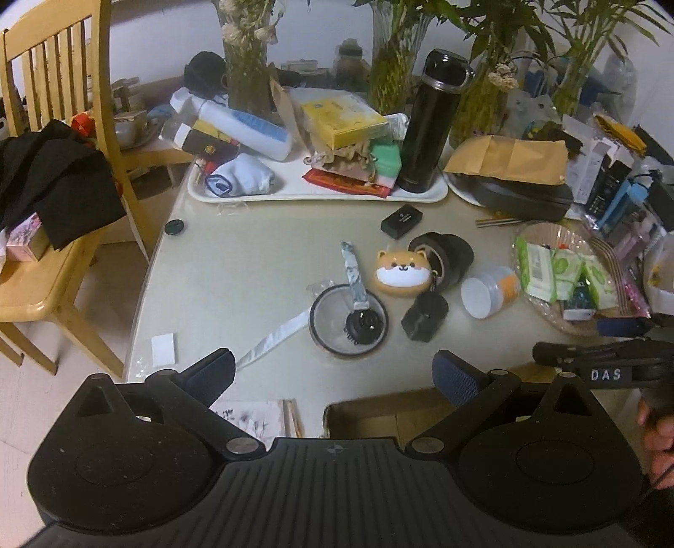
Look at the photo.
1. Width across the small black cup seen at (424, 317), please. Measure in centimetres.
Looks like 3.8 cm.
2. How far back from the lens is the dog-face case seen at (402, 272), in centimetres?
34.4 cm, roughly.
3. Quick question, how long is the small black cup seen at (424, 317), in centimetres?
6.0 cm, roughly.
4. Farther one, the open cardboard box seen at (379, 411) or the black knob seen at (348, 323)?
The more distant is the black knob.
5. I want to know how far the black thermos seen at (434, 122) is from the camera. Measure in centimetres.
39.7 cm from the camera.
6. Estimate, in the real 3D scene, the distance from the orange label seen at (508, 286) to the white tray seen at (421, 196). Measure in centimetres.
approx 21.5 cm
